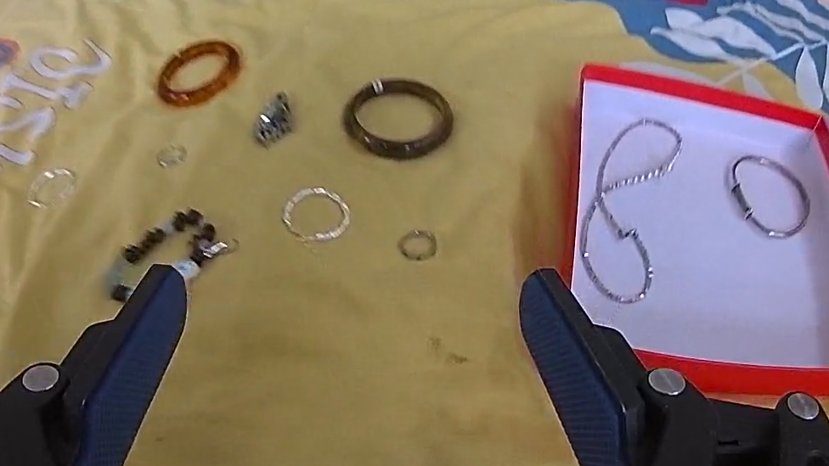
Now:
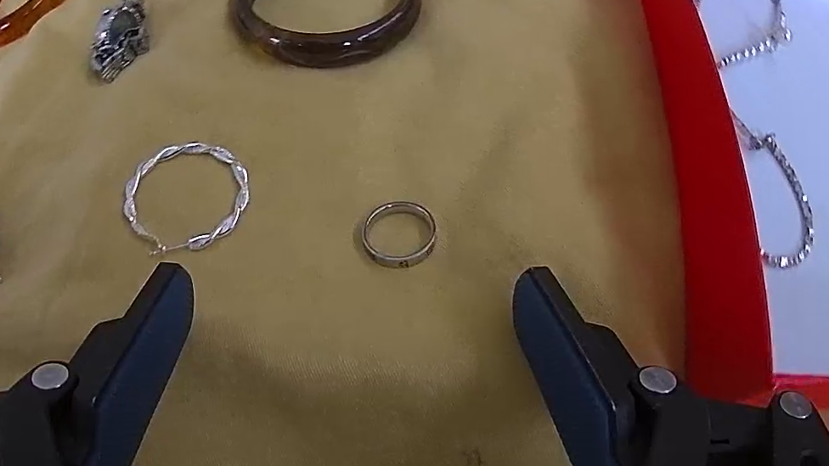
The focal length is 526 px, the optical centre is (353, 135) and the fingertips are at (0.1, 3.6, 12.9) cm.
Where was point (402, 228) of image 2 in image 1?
[422, 242]
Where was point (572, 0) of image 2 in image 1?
[533, 134]
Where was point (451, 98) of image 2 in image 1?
[456, 182]
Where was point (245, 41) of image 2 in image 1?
[351, 136]
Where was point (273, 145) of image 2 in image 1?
[363, 196]
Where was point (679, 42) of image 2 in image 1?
[573, 170]
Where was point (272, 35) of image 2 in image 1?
[366, 136]
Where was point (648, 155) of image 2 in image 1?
[553, 228]
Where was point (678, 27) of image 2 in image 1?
[574, 162]
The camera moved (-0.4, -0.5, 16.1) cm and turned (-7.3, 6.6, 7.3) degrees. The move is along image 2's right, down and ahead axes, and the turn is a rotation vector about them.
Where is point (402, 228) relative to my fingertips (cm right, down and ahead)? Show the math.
In image 1: (422, 242)
Lens distortion: small
Without the rotation = (422, 242) rotated by (7.3, -6.6, -7.3) degrees = (369, 168)
Parallax in y = 168 - 228 = -60 px
Pixels from centre = 168 - 135 = 33 px
Depth = (focal length × move down - pixels from centre × move ahead) / parallax = (526 × (-0.5) - 33 × 16.1) / (-60) = (-263 - 531.3) / (-60) = -794.3 / (-60) = 13.2 cm
Right of the camera = (x - centre x) × depth / focal length = (402 - 353) × 13.2 / 526 = 1.2 cm
Down from the camera = (y - centre y) × depth / focal length = (228 - 135) × 13.2 / 526 = 2.3 cm
Offset = (right, down, depth) - fingertips = (1.2, 2.3, 13.2) - (0.1, 3.6, 12.9) = (1.1, -1.3, 0.3) cm
Would the fingertips close on that exact spot? maybe
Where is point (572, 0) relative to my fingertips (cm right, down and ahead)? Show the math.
In image 1: (533, 134)
Lens distortion: large, but it has little effect on this depth
Without the rotation = (533, 134) rotated by (7.3, -6.6, -7.3) degrees = (463, 49)
Parallax in x = 463 - 572 = -109 px
Pixels from centre = 463 - 353 = 110 px
Depth = (focal length × move right - pixels from centre × move ahead) / parallax = (526 × (-0.4) - 110 × 16.1) / (-109) = (-210.4 - 1771) / (-109) = -1981.4 / (-109) = 18.2 cm
Right of the camera ≈ 8.3 cm
Down from the camera ≈ -5.1 cm
Offset = (right, down, depth) - fingertips = (8.3, -5.1, 18.2) - (0.1, 3.6, 12.9) = (8.2, -8.7, 5.3) cm
Would the fingertips close on that exact spot? no
